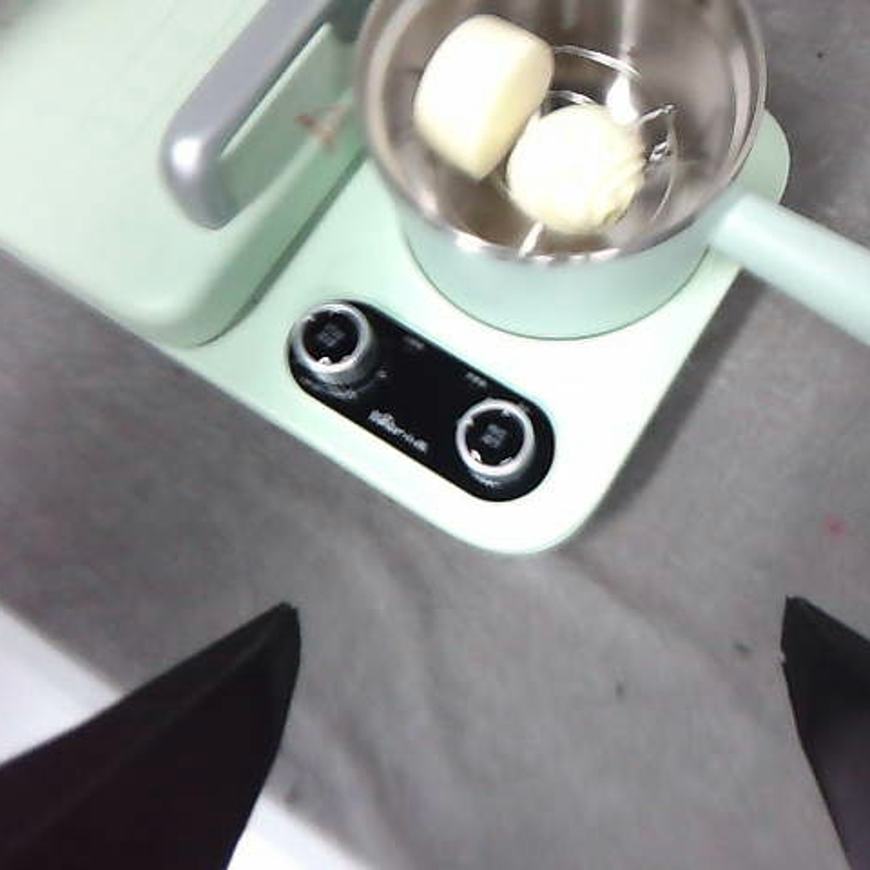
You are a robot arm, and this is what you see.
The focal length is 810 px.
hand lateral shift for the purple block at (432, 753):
not in view
forward reach from fingertips to the smooth cream block:
0.249m
